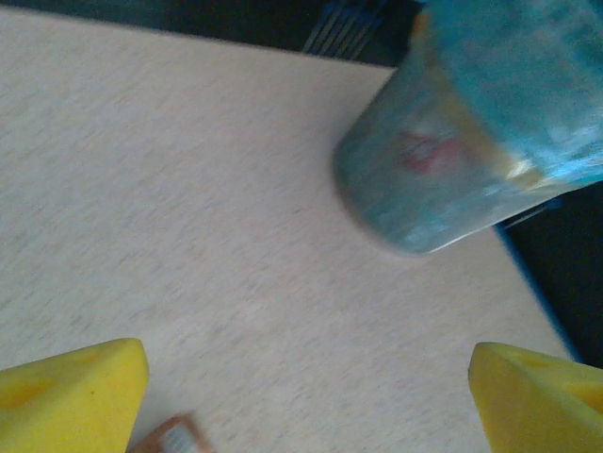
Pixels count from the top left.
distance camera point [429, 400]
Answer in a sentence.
Point [429, 400] sits about 413 millimetres away.
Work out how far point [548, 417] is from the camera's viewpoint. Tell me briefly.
About 64 millimetres from the camera.
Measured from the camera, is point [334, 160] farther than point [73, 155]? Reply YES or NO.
YES
